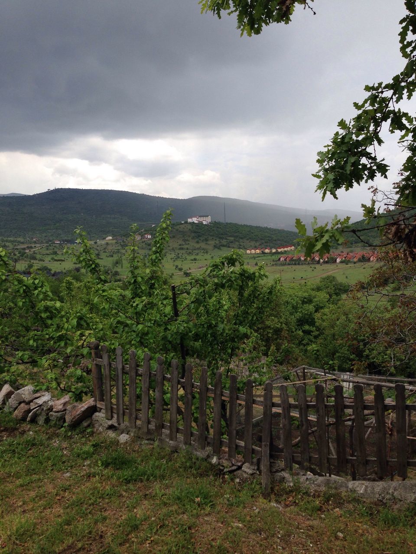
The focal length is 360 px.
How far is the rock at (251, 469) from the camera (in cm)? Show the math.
Endpoints: (241, 467), (259, 472)
True span ≈ 27.6 cm
Apparent span = √((259 - 241)² + (472 - 467)²) = 19 px
Distance = focal length · true span / apparent span = 360 · 27.6 / 19 = 522.9 cm
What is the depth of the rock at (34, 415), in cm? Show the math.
Endpoints: (38, 406), (29, 422)
True span ≈ 36.9 cm
Apparent span = √((38 - 29)² + (422 - 406)²) = 18 px
Distance = focal length · true span / apparent span = 360 · 36.9 / 18 = 738.0 cm
